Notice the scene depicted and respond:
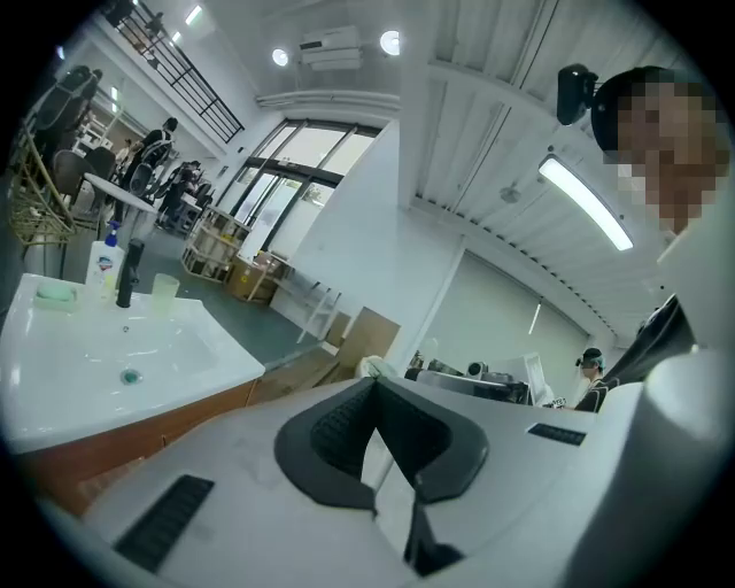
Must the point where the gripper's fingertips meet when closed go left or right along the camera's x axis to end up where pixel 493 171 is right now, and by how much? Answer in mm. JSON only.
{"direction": "right", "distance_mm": 1271}

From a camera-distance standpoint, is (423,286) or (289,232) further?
(289,232)

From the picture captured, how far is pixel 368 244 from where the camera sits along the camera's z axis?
2.565 metres

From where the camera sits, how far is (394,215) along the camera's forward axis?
257.0 centimetres

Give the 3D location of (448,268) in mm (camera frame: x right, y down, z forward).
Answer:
(1136, -368, 2403)

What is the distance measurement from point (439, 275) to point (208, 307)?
2.828 metres

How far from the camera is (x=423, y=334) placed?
232.4 centimetres

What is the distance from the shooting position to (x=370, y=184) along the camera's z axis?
267.5 centimetres

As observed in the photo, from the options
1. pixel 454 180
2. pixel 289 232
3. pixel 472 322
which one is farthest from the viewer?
pixel 289 232

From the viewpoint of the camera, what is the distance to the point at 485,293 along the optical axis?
2.439 metres

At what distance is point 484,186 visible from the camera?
5.344 ft

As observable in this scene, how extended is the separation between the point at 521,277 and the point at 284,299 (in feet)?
12.433

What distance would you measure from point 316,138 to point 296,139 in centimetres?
62.1

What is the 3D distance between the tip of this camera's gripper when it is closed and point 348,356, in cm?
241.7

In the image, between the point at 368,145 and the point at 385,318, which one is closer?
the point at 385,318

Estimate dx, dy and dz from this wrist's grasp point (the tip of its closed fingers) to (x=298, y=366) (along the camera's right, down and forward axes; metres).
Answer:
(-0.722, 0.673, 1.454)

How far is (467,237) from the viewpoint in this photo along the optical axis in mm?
2366

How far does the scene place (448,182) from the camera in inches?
74.32

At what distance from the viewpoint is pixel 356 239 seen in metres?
2.591

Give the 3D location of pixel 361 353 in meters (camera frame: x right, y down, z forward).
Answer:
(-0.132, 0.839, 2.354)

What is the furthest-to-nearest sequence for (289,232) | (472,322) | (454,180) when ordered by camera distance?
(289,232)
(472,322)
(454,180)

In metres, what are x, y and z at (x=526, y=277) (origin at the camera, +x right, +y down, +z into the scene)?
(2.529, -0.260, 2.261)

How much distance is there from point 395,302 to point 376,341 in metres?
0.613

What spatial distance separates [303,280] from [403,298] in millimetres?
1401

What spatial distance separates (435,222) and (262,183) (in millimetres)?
4054

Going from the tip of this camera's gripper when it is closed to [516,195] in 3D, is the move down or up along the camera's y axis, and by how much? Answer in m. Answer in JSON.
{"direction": "up", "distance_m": 0.907}

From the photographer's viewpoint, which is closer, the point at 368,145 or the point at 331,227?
the point at 331,227
